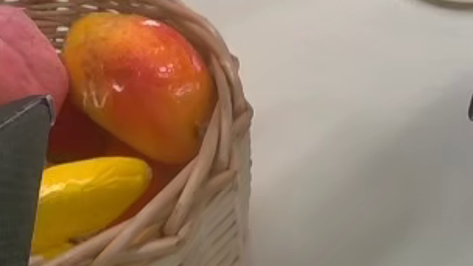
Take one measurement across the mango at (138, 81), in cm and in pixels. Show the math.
Physical span ≈ 5.5 cm
Opposite edges: (106, 130), (173, 29)
Span in pixels = √((173 − 106)² + (130 − 29)²) = 121 px
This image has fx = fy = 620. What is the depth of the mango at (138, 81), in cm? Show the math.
Distance = focal length × physical span ÷ span in pixels = 620 × 5.5 ÷ 121 = 28.2 cm
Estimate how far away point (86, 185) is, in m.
0.246
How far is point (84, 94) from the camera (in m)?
0.285
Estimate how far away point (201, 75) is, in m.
0.263
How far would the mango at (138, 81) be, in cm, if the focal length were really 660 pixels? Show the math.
Distance = focal length × physical span ÷ span in pixels = 660 × 5.5 ÷ 121 = 30.0 cm
